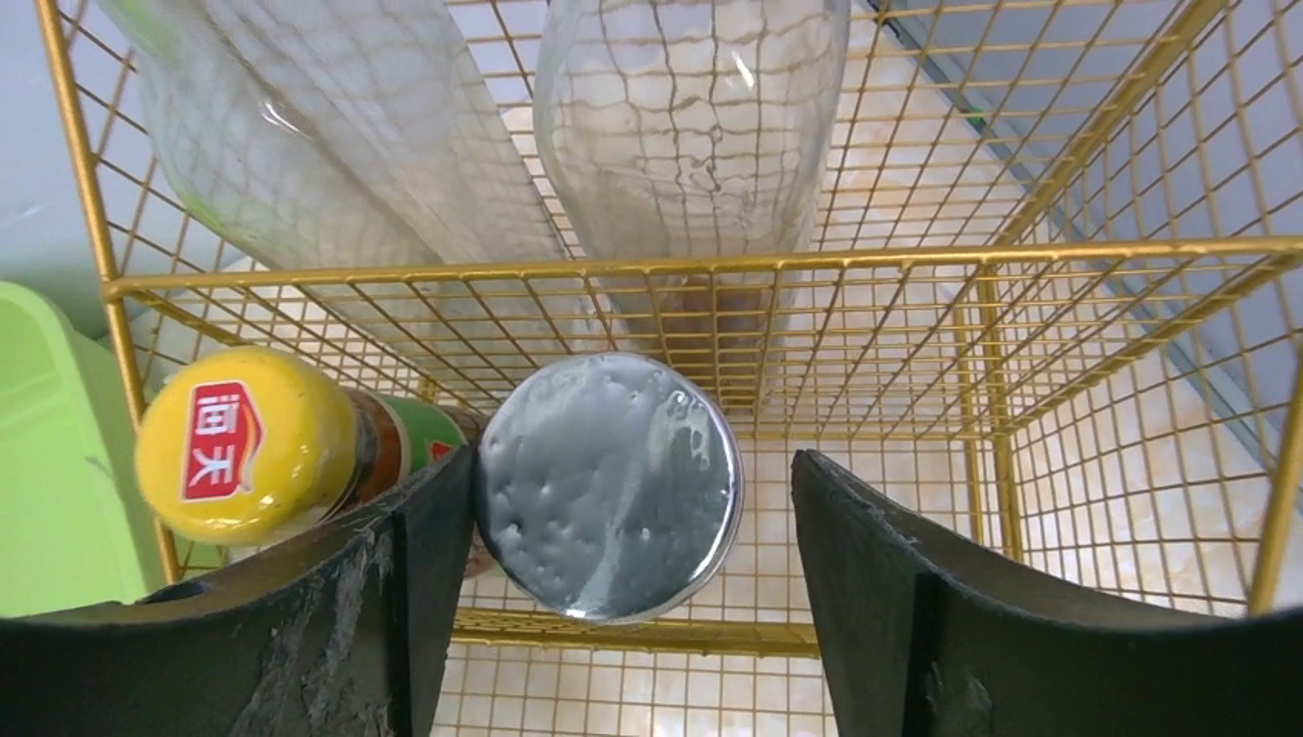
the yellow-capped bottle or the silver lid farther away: the silver lid
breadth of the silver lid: 6 cm
